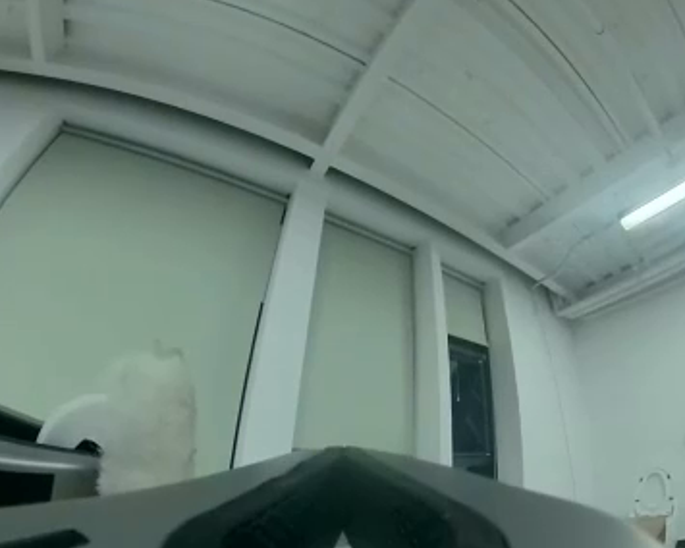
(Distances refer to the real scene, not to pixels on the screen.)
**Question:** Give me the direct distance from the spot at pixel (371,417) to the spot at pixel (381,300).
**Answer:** roughly 0.73 m

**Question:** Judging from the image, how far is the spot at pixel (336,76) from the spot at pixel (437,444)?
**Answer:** roughly 2.07 m

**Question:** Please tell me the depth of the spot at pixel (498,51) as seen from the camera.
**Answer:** roughly 1.23 m

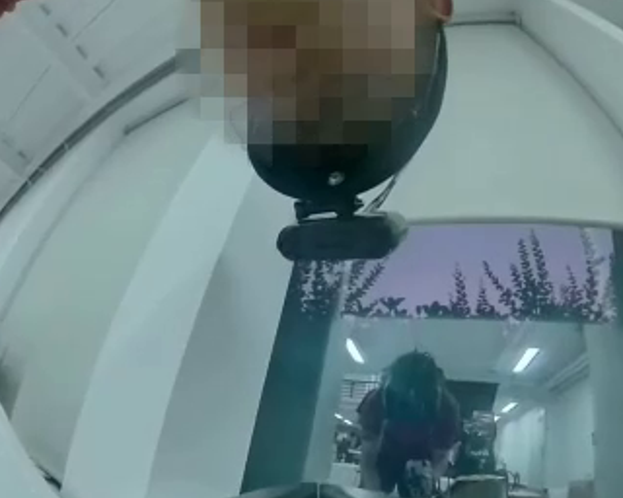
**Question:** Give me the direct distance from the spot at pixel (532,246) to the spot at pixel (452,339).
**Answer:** roughly 0.29 m

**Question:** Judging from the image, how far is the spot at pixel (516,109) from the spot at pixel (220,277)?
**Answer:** roughly 0.80 m

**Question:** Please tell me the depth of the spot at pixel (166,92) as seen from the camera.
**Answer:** roughly 1.90 m

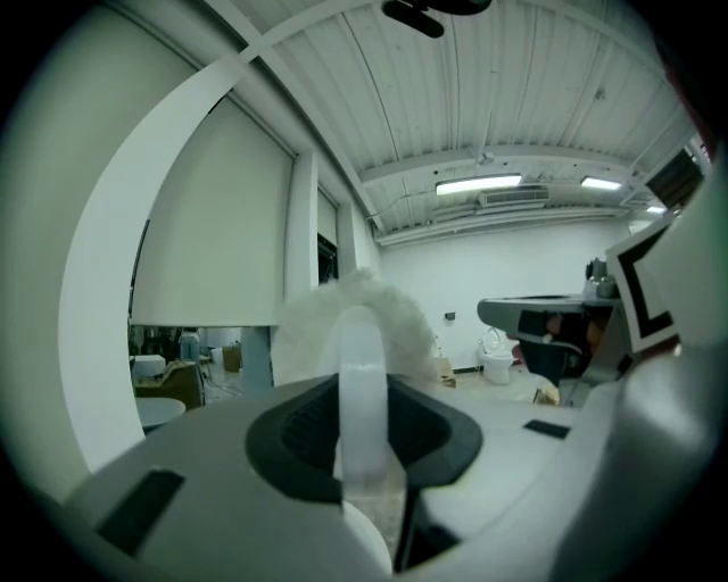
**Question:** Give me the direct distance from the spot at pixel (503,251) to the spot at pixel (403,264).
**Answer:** roughly 1.87 m

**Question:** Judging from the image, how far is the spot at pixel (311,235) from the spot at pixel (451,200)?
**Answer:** roughly 2.56 m

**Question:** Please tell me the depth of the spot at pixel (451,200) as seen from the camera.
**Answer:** roughly 2.48 m

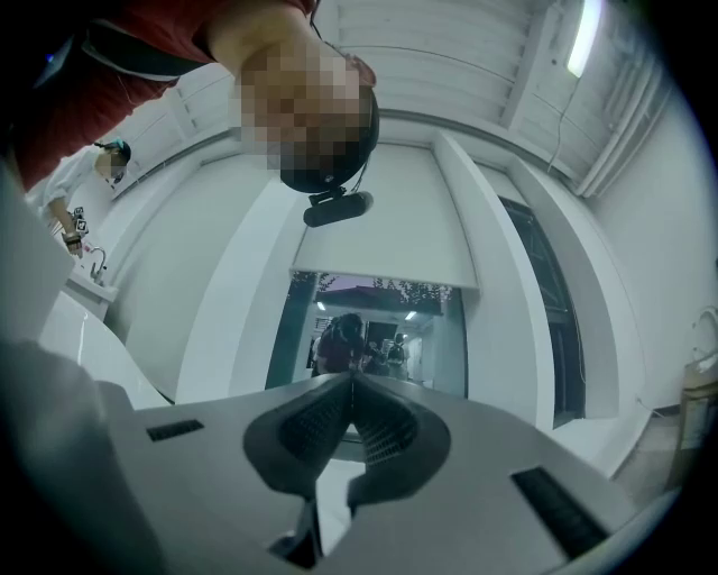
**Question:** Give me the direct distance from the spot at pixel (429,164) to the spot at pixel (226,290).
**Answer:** roughly 1.48 m

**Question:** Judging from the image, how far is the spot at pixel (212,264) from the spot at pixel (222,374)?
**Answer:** roughly 0.65 m

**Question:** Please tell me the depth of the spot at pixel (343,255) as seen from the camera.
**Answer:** roughly 0.67 m

